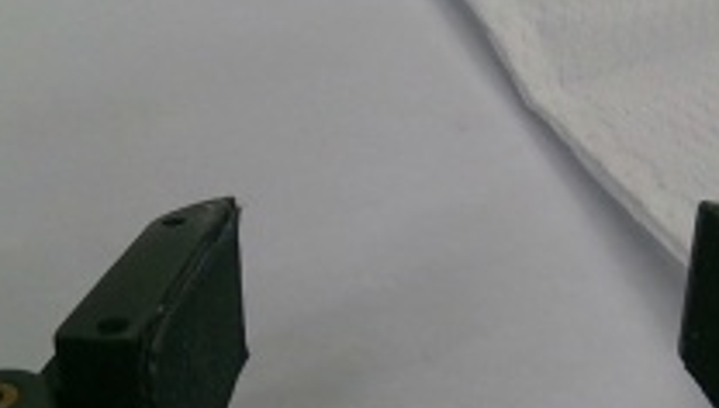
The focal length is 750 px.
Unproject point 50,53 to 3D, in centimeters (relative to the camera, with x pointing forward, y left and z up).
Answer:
(17.9, 7.2, 3.5)

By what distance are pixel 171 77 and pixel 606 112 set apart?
110 mm

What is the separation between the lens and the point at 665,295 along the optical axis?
6.70 inches

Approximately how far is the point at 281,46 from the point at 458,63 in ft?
0.150

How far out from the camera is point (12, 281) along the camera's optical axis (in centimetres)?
14.9

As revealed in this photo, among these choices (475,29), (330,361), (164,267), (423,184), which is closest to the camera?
(164,267)

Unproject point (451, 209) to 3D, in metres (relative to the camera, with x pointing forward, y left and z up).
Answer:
(0.174, -0.021, -0.001)

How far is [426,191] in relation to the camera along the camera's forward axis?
0.175 m

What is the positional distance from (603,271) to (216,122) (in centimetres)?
9.6

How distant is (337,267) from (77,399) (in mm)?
92

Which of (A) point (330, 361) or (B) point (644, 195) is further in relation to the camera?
(B) point (644, 195)

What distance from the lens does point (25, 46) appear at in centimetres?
17.9

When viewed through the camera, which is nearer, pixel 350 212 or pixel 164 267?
pixel 164 267

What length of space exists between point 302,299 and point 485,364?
41 mm

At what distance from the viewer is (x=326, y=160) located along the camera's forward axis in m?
0.175

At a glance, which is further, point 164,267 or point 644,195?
point 644,195

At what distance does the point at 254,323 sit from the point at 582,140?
0.095 meters

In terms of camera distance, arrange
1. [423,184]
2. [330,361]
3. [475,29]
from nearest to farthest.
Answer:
[330,361] < [423,184] < [475,29]

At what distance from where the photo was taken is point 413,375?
0.151 metres

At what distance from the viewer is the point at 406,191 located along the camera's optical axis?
174 mm

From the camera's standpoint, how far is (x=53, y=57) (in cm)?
17.9

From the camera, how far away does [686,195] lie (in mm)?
186

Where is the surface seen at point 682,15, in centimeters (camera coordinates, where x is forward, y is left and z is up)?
(22.0, -9.6, 5.5)
